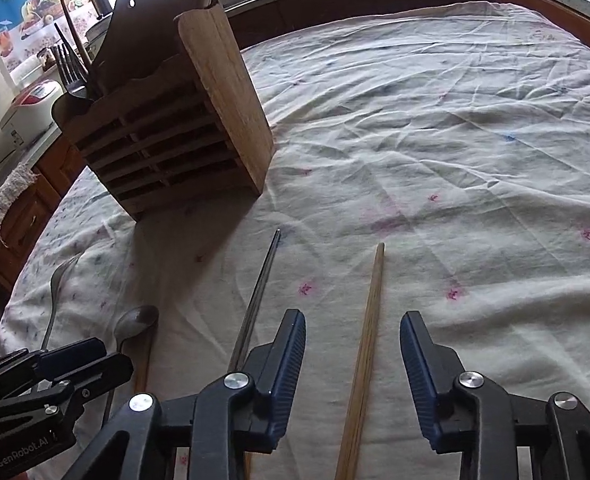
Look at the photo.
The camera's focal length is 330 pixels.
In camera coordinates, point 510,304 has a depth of 12 cm.
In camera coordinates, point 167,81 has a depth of 17 cm.
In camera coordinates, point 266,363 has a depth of 9 cm.
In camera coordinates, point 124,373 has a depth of 17 cm.
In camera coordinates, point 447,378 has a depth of 7 cm.
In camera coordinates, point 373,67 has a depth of 32 cm.
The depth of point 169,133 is 21 cm.
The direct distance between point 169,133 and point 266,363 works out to 18 cm.
